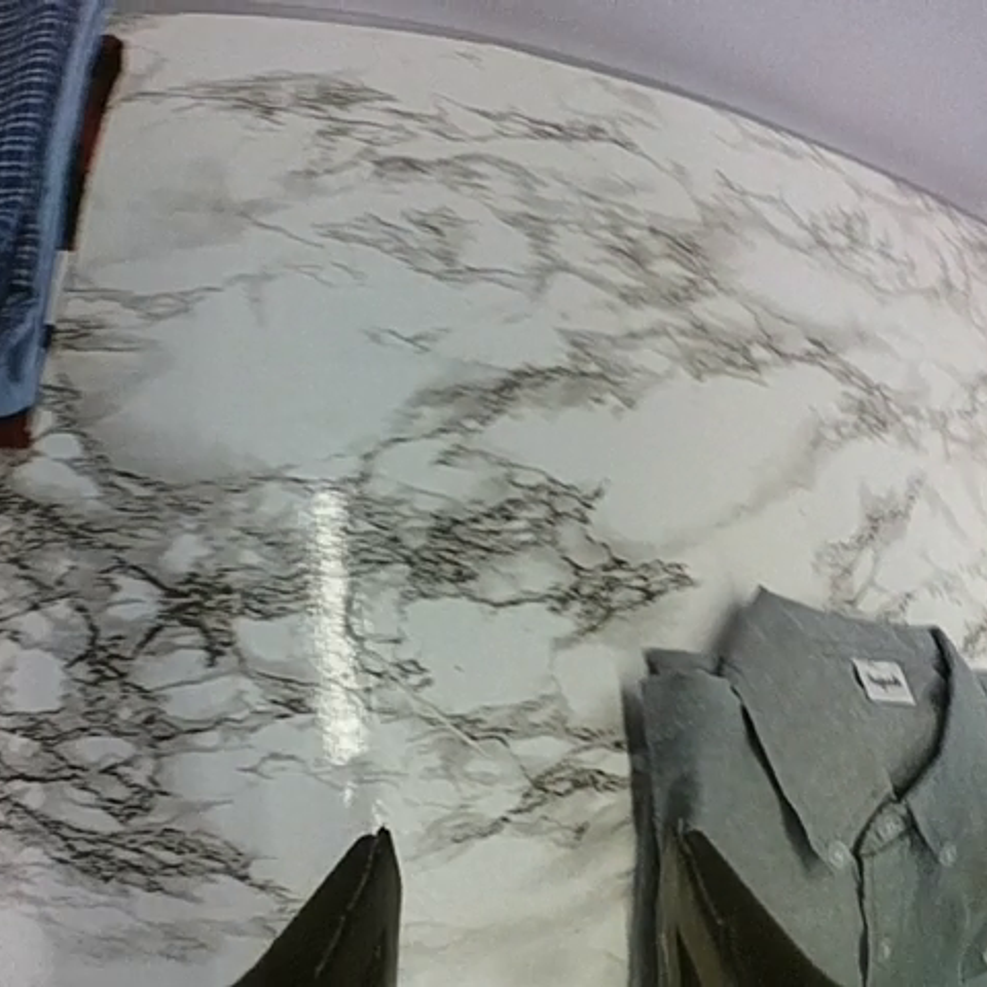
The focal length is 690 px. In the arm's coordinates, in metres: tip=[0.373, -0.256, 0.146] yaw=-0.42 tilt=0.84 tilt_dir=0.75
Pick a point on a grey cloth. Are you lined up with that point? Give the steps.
Grey cloth: at (862, 813)
Where the gripper would land if lowered straight down: (368, 790)
Offset right in the picture ≈ 0.189 m
Offset up in the picture ≈ -0.023 m
Picture right, in the arm's axes = (cos(yaw), sin(yaw)) = (cos(-0.42), sin(-0.42)) = (0.913, -0.408)
Picture up, in the arm's axes = (-sin(yaw), cos(yaw)) = (0.408, 0.913)
Move = offset right · picture right + offset up · picture up = 0.189 · (0.913, -0.408) + (-0.023) · (0.408, 0.913) = (0.163, -0.098) m
Goal = tip + move = (0.373, -0.256) + (0.163, -0.098) = (0.536, -0.354) m
Distance to move = √(0.163² + (-0.098)²) = 0.190 m
Lined up (within 0.02 m)? 0.190 ≥ 0.02, so no
